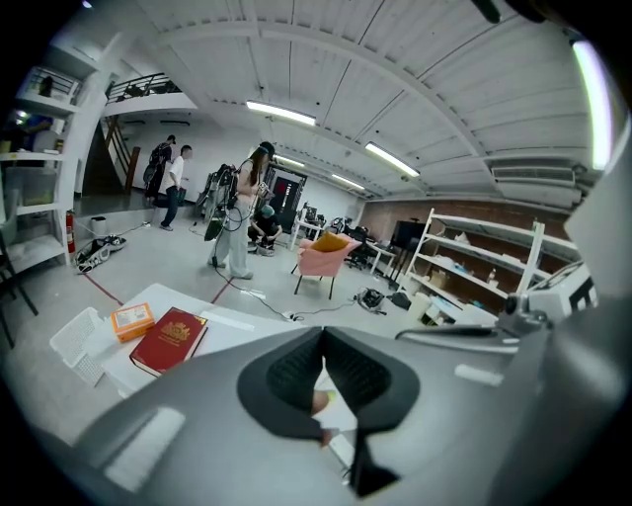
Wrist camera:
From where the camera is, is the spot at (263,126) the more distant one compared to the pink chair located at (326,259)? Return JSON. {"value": true}
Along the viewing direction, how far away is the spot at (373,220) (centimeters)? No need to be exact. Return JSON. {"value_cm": 563}
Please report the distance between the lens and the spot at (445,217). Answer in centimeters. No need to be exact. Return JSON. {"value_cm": 222}
